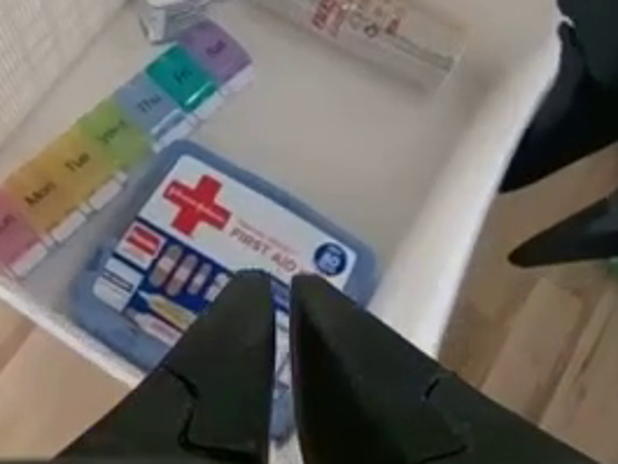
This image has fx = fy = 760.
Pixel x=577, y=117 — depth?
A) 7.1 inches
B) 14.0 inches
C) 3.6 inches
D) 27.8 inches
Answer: B
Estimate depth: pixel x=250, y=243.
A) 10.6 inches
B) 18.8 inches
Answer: B
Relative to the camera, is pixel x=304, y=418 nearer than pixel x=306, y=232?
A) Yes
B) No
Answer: A
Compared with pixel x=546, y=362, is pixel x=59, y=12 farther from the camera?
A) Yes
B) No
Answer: B
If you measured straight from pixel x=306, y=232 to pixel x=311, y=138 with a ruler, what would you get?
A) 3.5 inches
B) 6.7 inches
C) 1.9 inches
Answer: A
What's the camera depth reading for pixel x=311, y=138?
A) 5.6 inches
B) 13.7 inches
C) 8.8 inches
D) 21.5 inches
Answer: D
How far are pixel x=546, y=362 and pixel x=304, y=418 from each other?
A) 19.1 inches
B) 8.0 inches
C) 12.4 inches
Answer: A
